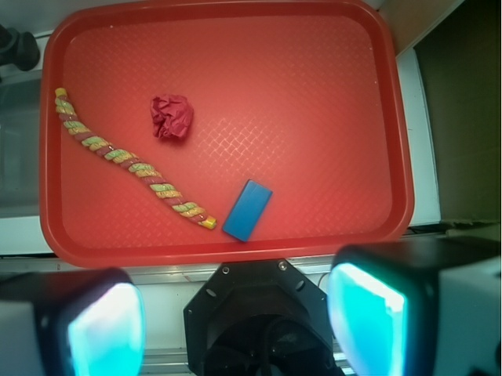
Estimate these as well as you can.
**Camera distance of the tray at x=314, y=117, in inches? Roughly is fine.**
12

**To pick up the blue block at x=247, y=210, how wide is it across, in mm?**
30

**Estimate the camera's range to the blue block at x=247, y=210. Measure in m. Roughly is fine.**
0.27

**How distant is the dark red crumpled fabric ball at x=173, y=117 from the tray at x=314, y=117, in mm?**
157

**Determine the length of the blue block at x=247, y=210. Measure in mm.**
61

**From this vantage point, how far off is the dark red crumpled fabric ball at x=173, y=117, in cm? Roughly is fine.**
25

